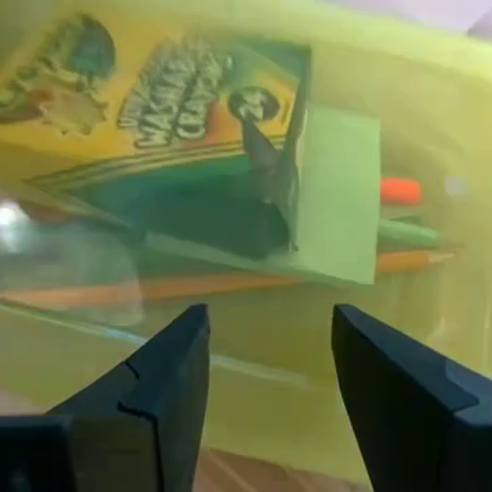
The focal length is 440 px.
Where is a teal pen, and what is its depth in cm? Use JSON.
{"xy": [407, 233], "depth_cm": 17.6}
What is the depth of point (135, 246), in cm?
17.6
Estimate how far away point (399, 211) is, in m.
0.18
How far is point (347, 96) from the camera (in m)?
0.20
